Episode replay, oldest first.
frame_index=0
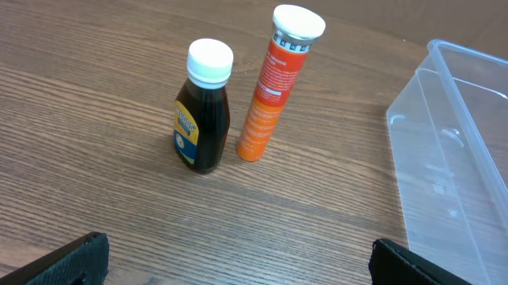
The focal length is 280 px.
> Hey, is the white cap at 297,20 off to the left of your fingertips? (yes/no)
no
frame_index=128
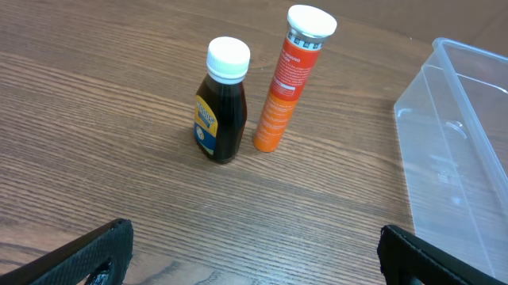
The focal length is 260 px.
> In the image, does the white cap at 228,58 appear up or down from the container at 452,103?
up
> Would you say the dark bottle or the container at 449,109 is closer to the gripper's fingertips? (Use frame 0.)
the dark bottle
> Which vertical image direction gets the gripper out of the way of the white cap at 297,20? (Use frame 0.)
down
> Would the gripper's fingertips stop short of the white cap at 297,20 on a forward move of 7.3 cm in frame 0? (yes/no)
yes
